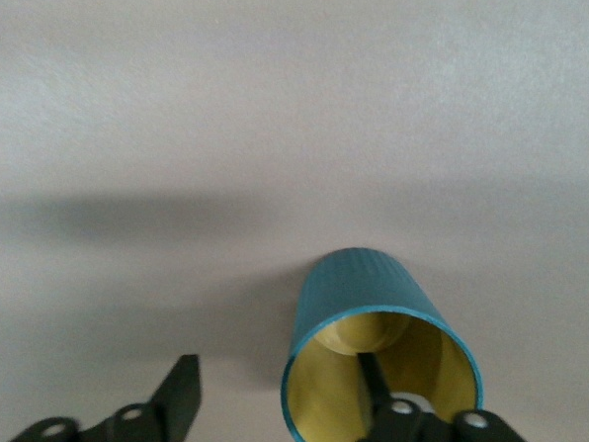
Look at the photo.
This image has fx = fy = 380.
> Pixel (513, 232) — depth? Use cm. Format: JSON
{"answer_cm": 23.2}
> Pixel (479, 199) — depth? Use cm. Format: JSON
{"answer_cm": 22.9}
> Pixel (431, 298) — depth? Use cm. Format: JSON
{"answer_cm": 23.8}
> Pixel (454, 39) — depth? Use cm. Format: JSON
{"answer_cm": 21.0}
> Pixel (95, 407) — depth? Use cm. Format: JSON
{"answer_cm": 27.3}
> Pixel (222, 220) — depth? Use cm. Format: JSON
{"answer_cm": 23.7}
